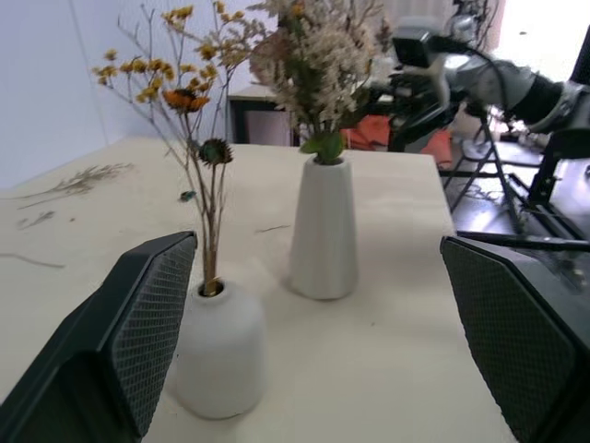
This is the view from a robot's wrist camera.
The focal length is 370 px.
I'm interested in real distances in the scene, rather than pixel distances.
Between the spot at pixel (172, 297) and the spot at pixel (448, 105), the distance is 16 inches.
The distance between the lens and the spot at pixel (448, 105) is 16 inches.
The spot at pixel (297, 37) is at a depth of 10 inches.
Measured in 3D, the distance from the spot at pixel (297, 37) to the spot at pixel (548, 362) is 10 inches.
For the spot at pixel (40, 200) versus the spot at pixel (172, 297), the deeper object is the spot at pixel (40, 200).
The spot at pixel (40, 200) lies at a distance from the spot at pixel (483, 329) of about 29 inches.
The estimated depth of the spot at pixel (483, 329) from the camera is 3 inches.
